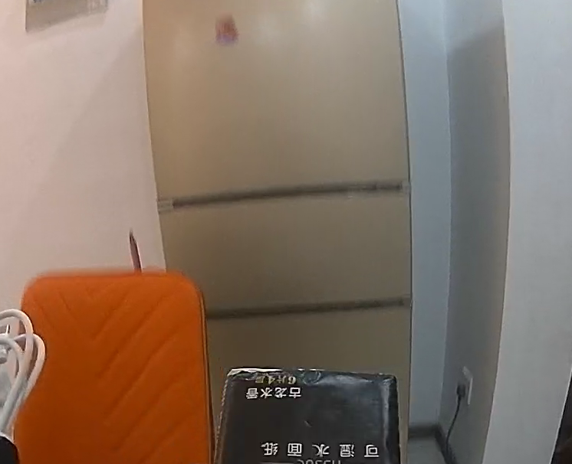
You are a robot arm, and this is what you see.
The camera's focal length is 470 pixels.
In this photo, of the spot at x=103, y=70 and the spot at x=322, y=87, the one closer to the camera is the spot at x=322, y=87.
The scene depth at the spot at x=376, y=287 is 0.97 meters.
In camera coordinates, the spot at x=468, y=114 has a depth of 1.24 meters.
From the lens, the spot at x=4, y=223 is about 1.50 meters away.
A string stretched from the spot at x=322, y=87 to the spot at x=212, y=104 would measure 0.22 meters.
Seen from the camera, the spot at x=9, y=304 lies at a depth of 1.55 meters.
